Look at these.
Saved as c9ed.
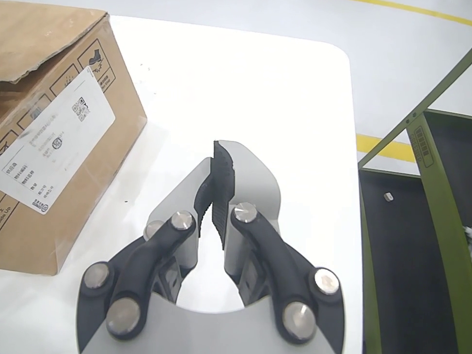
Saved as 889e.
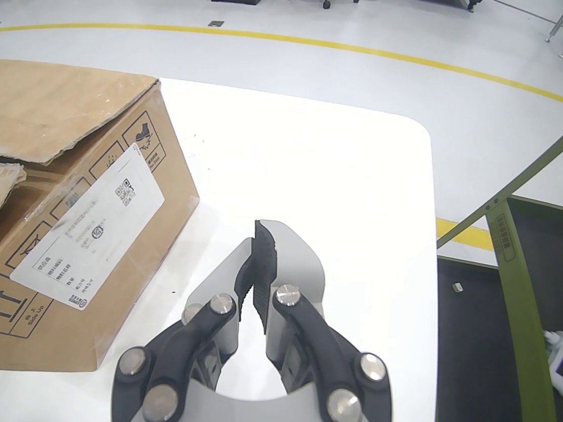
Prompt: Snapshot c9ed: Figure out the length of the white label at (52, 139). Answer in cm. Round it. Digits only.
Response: 13

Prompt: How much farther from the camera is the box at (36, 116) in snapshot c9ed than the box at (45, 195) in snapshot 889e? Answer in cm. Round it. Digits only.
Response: 4

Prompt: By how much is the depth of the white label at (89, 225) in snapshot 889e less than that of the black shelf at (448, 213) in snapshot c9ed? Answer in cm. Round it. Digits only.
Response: 25

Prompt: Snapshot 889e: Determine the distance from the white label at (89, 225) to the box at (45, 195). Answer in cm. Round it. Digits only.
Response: 4

